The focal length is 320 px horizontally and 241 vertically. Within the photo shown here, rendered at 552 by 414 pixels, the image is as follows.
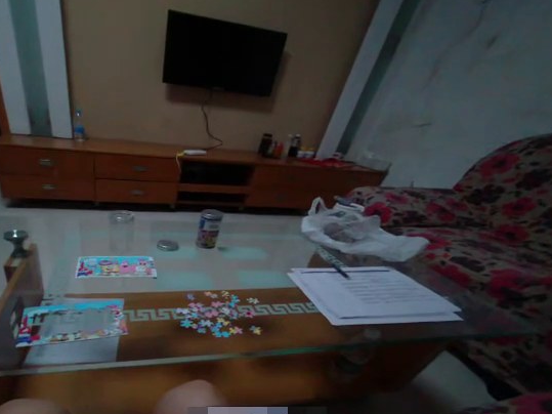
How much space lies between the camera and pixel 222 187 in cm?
205.9

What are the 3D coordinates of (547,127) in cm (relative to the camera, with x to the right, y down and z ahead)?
(120.7, -44.3, 194.3)

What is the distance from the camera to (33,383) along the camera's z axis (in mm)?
491

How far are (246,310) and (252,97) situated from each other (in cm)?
203.0

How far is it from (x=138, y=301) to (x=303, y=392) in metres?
0.577

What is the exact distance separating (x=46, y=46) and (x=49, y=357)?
1941 millimetres

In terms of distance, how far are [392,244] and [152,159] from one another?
4.464 ft

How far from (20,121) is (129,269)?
175.4cm

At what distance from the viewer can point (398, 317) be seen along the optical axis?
64.4 centimetres

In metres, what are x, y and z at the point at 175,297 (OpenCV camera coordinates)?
(-0.178, 0.214, 0.530)

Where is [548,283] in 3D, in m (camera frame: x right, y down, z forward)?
(0.688, 0.277, 0.970)

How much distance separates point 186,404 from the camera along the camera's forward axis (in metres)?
0.285

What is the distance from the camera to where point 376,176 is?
251.8 cm

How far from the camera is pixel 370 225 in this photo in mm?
934

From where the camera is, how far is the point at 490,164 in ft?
5.628

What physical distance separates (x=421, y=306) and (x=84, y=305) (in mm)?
655

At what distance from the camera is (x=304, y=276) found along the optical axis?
2.374 ft

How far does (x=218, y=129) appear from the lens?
7.070 ft
